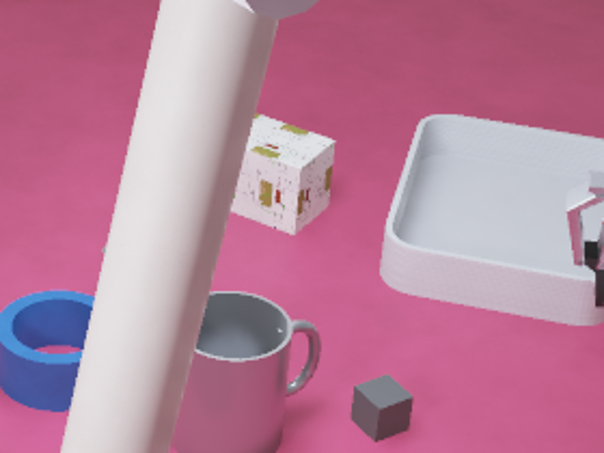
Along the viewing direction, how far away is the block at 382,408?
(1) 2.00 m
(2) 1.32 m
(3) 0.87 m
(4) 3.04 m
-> (2)
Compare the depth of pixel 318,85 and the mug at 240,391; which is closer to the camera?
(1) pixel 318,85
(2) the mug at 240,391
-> (2)
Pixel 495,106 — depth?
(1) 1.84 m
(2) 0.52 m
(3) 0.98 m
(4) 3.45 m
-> (1)
